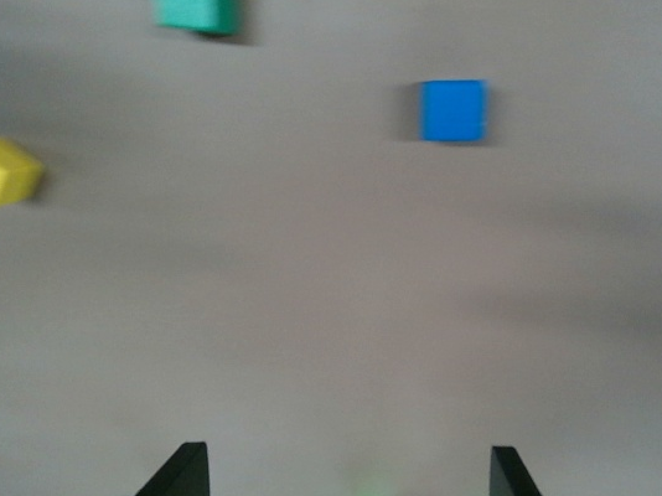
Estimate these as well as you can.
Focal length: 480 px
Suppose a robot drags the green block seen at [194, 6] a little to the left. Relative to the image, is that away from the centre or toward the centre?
Away from the centre.

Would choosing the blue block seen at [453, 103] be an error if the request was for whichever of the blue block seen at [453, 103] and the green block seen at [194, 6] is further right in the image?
No.

